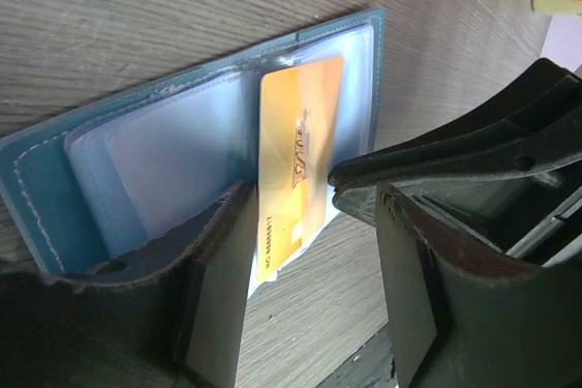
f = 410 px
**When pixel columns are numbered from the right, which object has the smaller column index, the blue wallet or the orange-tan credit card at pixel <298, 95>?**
the orange-tan credit card

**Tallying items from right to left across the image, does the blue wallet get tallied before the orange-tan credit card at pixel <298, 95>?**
no

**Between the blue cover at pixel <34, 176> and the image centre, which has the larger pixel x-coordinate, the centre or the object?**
the centre

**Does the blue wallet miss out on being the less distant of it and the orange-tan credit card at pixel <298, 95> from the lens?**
no

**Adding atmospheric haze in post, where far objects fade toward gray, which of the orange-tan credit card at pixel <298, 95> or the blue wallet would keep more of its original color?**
the blue wallet

